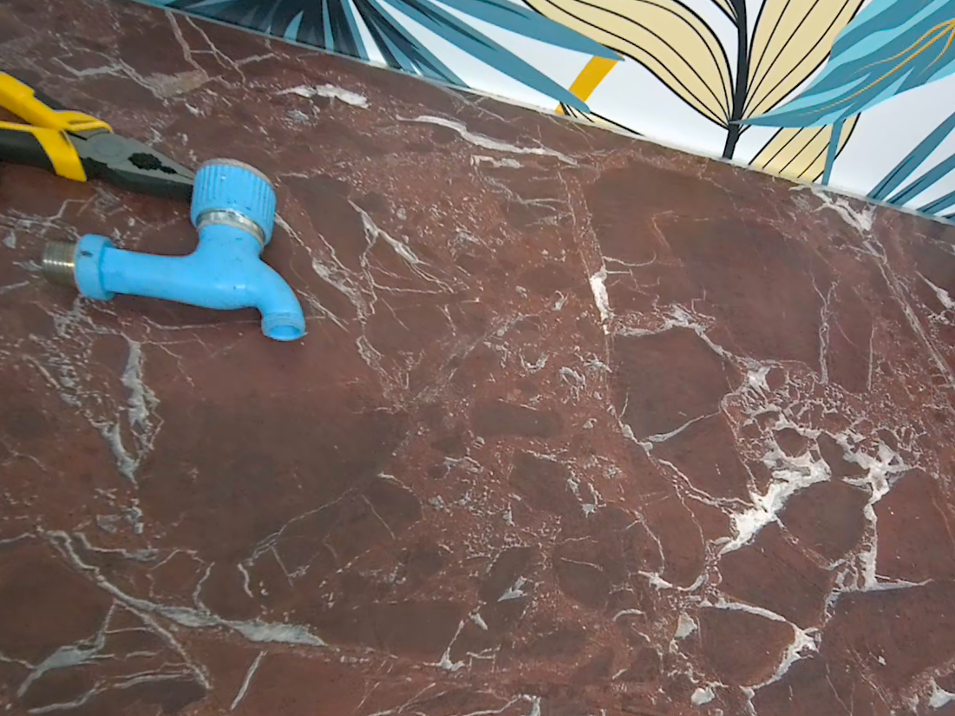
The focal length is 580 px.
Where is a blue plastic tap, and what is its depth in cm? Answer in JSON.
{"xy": [191, 261], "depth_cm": 27.7}
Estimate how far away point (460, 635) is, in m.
0.265
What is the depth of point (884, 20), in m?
0.448
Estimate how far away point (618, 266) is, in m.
0.402
